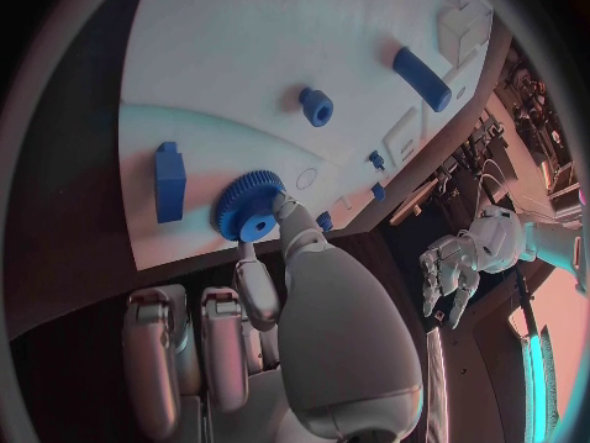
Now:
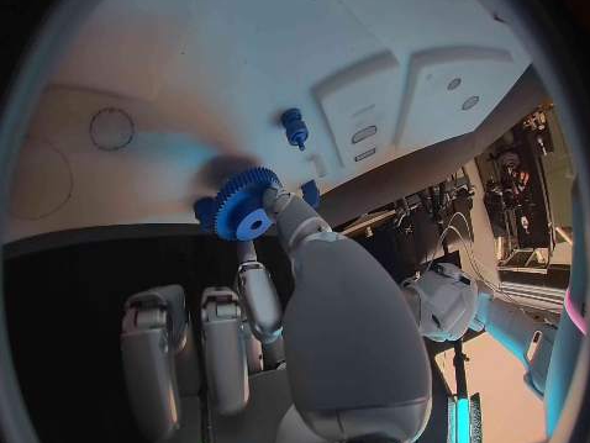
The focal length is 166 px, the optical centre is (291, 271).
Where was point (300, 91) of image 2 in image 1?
[378, 143]
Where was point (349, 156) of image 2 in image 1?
[400, 160]
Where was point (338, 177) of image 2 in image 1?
[392, 174]
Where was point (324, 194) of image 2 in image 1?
[383, 189]
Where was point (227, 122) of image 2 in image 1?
[349, 167]
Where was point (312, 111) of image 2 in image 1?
[382, 148]
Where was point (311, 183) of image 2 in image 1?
[377, 184]
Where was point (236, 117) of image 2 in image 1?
[352, 163]
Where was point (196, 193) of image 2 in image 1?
[322, 209]
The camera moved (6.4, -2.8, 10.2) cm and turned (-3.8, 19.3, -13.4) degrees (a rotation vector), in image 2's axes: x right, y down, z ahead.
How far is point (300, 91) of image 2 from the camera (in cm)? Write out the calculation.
In image 1: (378, 143)
Lens distortion: too large to triangulate
Depth by eye ≈ 7.2 cm
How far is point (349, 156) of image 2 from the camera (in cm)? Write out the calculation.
In image 1: (400, 160)
Lens distortion: too large to triangulate
Depth by eye ≈ 14.3 cm
